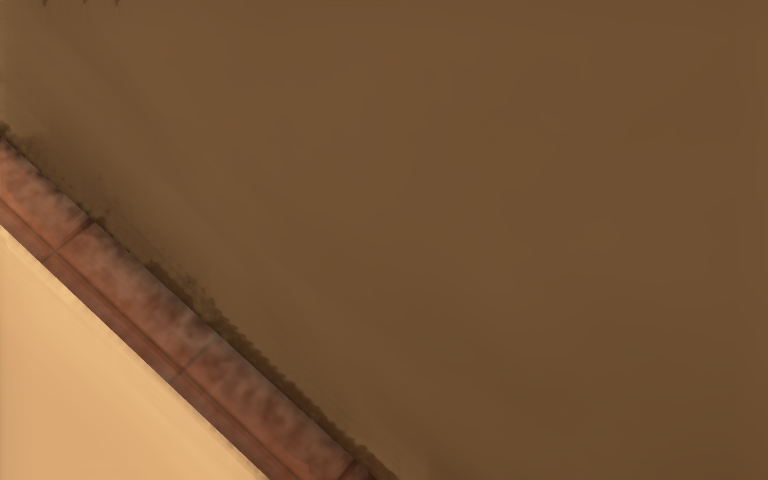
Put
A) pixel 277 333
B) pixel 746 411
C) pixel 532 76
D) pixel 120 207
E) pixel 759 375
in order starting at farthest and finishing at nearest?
1. pixel 120 207
2. pixel 277 333
3. pixel 746 411
4. pixel 759 375
5. pixel 532 76

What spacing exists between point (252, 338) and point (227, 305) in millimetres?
107

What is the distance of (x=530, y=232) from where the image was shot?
269 millimetres

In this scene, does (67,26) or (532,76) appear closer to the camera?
(532,76)

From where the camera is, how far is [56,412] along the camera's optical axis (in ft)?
0.19

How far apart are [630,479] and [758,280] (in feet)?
0.78

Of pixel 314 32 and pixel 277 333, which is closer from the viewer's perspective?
pixel 314 32

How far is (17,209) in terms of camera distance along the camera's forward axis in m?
1.49

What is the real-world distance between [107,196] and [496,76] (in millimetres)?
980

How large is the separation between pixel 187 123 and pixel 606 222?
1.153 ft

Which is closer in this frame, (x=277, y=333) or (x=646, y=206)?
(x=646, y=206)

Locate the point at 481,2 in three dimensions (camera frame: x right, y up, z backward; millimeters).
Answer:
(30, 74, -195)

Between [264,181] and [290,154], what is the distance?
0.08 metres

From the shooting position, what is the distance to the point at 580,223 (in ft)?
0.79

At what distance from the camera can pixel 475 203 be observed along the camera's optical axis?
28.2cm

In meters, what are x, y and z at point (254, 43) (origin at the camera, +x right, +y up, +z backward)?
(-0.065, 0.099, -0.315)

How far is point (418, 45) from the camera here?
0.755ft

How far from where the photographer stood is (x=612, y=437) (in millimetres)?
364

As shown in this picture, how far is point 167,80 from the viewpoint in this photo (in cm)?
44.1

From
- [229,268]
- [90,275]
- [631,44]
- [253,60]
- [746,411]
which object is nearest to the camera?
[631,44]

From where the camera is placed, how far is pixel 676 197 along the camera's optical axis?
198mm

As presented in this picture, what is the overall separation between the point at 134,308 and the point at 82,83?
0.93 m

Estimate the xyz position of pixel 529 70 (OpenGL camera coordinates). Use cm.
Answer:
(4.7, 5.5, -20.2)
